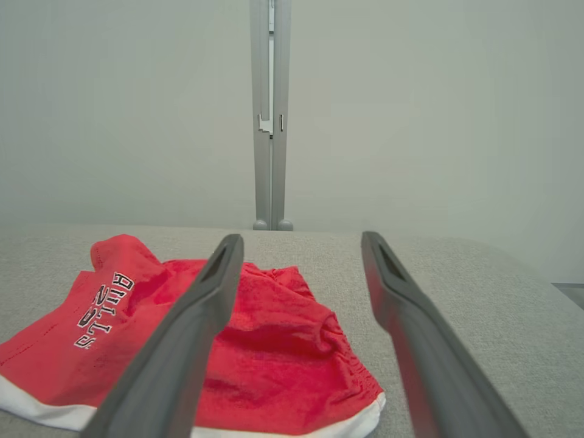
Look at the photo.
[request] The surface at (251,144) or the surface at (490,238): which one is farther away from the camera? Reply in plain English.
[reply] The surface at (490,238) is more distant.
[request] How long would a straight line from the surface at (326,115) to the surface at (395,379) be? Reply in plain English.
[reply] Roughly 56.0 centimetres.
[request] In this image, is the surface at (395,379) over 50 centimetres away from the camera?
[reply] no
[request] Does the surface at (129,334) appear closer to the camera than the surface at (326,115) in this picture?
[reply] yes
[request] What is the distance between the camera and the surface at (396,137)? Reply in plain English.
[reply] 68.5 centimetres or so.
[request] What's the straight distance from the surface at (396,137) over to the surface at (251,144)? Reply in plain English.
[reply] The distance is about 33.4 centimetres.
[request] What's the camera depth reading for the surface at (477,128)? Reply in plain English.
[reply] Around 67.3 centimetres.
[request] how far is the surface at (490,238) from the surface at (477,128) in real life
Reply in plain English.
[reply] That's roughly 30.6 centimetres.
